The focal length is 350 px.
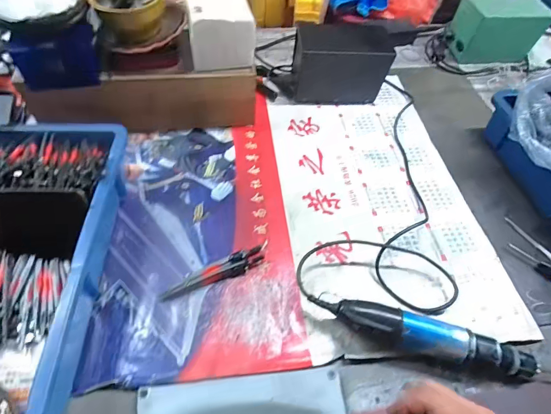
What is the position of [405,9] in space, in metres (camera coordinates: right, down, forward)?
(0.315, -0.475, 0.853)

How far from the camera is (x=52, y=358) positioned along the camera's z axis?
299 millimetres

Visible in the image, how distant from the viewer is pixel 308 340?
0.393m

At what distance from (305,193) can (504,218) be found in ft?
0.974

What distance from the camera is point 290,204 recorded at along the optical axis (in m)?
0.515

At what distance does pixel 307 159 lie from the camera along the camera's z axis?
0.573m

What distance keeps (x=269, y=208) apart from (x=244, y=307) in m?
0.152

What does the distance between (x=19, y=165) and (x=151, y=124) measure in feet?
0.694

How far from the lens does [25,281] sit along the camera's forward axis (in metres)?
0.402

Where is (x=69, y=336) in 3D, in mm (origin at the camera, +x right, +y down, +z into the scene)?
(-189, 119, 325)

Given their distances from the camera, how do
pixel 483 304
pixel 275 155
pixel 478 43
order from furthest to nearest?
pixel 478 43 > pixel 275 155 > pixel 483 304

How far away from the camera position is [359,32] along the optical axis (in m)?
0.614

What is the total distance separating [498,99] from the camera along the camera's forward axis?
1.930 ft

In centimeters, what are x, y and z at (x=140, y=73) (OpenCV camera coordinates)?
(-19.9, -19.6, 52.0)

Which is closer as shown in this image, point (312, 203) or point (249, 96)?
point (312, 203)

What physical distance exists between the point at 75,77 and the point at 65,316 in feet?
1.090

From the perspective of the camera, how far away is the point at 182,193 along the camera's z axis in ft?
1.686

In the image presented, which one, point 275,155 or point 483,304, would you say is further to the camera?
point 275,155

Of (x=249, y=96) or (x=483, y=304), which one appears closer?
(x=483, y=304)

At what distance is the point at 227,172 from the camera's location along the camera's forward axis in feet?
1.784

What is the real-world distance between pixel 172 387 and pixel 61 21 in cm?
44.3

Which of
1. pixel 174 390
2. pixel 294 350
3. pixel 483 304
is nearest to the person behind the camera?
pixel 174 390

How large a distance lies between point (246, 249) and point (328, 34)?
0.412 m
